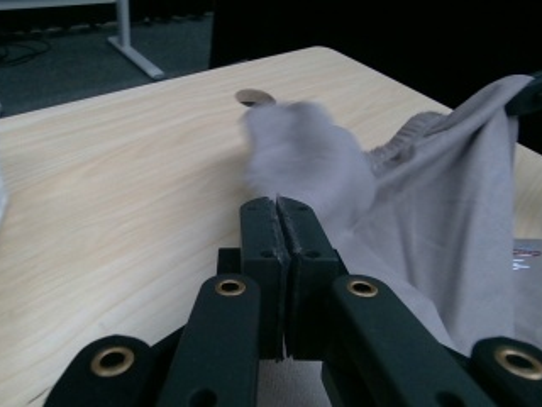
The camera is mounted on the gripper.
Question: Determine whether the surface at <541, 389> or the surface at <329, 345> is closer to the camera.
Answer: The surface at <541, 389>

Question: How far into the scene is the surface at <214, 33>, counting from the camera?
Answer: About 59.1 inches

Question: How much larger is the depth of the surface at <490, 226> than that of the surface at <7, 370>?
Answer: About 3.4 inches

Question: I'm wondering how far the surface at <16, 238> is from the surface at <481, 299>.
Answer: About 12.3 inches

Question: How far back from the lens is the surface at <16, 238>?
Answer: About 9.4 inches

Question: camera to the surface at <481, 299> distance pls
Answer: About 9.6 inches

